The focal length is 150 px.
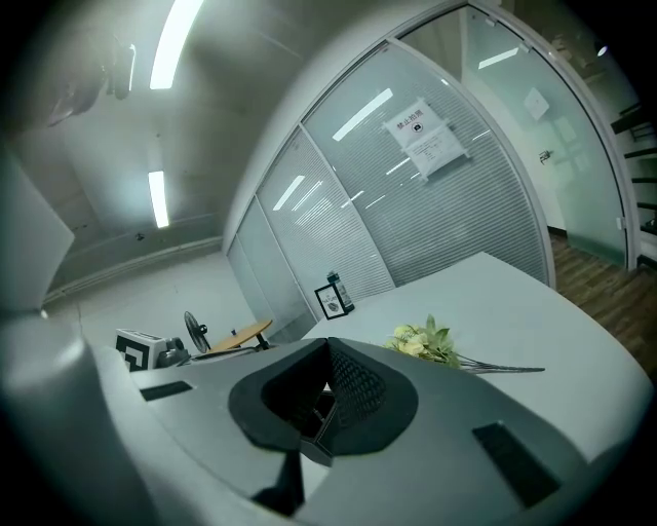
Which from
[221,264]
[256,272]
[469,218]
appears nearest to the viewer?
[469,218]

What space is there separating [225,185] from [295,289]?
2366mm

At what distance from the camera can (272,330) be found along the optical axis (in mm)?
2894

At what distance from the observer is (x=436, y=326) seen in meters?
0.37

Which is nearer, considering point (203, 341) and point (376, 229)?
point (376, 229)

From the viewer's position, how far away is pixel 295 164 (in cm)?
140.7

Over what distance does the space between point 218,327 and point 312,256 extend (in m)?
2.94

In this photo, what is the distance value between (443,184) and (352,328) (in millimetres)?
981

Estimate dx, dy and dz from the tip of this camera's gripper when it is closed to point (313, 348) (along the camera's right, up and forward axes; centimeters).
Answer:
(-0.2, 0.0, -1.9)

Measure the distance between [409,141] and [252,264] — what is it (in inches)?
107.94

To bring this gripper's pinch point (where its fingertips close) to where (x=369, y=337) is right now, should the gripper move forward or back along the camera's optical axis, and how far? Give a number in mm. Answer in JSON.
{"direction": "forward", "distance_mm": 413}

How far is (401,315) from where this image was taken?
536 mm

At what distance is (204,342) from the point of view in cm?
204.3

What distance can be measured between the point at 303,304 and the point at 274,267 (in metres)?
0.67

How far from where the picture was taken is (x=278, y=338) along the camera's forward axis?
2.85 m

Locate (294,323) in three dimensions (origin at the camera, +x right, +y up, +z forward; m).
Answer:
(-0.525, -0.931, 2.244)

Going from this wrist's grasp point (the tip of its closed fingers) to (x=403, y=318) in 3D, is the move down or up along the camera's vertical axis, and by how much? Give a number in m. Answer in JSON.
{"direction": "down", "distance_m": 0.153}

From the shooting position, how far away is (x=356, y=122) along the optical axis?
93.3 centimetres

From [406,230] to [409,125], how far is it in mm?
711

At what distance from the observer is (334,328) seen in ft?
2.49

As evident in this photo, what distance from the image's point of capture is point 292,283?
1.97 metres

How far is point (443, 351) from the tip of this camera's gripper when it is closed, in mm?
297

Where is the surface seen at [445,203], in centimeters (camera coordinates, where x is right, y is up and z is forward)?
(71.9, 35.9, 79.4)

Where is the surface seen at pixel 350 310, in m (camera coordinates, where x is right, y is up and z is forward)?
(0.129, -0.286, 0.882)

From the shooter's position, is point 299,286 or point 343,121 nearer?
point 343,121

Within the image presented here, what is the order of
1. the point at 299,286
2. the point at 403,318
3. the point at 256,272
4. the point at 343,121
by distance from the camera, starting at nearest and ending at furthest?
1. the point at 403,318
2. the point at 343,121
3. the point at 299,286
4. the point at 256,272
